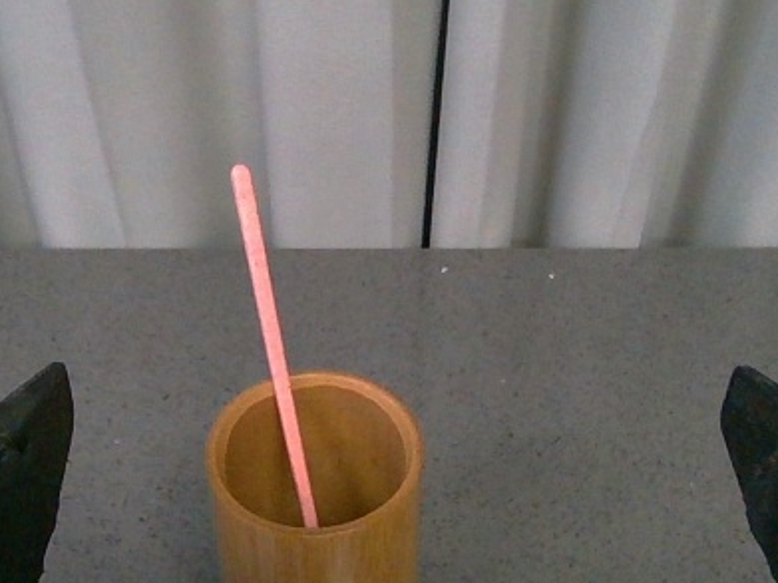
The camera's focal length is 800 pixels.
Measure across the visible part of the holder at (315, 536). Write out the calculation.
True span ≈ 7.1 cm
Opposite edges: (217, 524), (416, 524)
Apparent span = 416 - 217 = 199 px
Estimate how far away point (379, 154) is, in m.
0.596
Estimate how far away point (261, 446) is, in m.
0.322
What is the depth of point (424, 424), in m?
0.474
